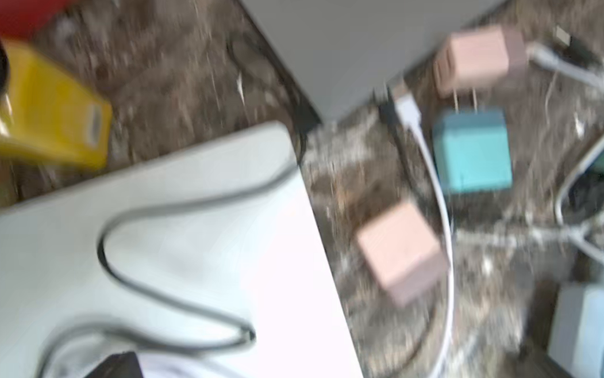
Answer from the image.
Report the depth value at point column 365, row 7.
about 25.5cm
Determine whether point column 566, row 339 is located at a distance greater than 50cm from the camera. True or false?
false
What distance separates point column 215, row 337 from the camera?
about 23.4cm
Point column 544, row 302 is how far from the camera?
about 24.7cm
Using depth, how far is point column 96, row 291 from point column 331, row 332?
about 13.9cm
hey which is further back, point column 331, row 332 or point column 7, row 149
point column 331, row 332
